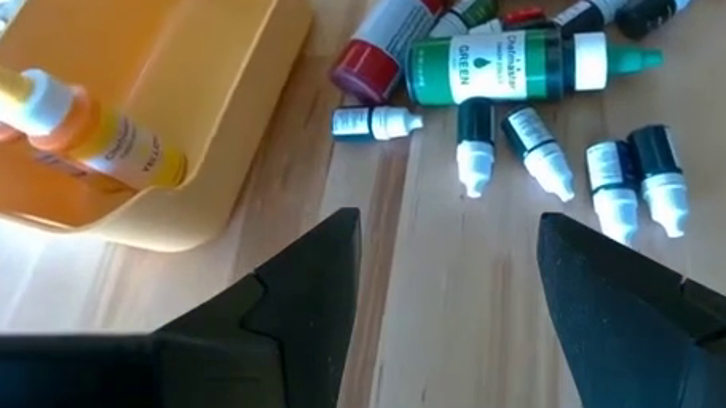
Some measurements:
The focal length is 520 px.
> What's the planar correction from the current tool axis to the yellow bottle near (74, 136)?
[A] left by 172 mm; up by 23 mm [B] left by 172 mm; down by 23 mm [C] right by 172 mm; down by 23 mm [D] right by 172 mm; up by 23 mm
B
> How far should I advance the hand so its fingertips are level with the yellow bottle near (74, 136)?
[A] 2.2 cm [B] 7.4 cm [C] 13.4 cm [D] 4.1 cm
C
